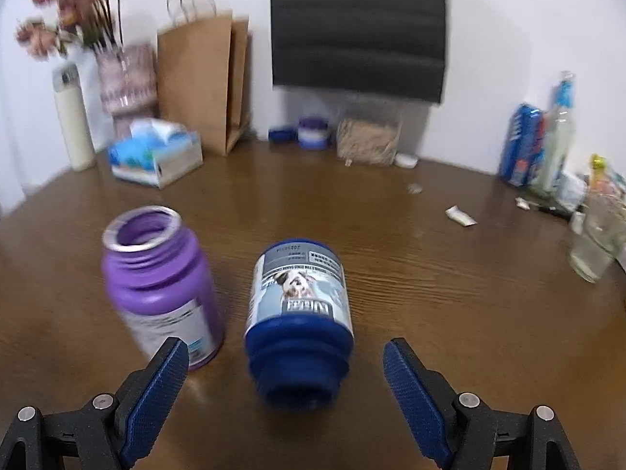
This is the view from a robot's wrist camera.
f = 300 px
which farther the dark blue jar at (299, 340) vs the tissue box at (146, 159)	The tissue box.
the dark blue jar at (299, 340) measured width	5.6 cm.
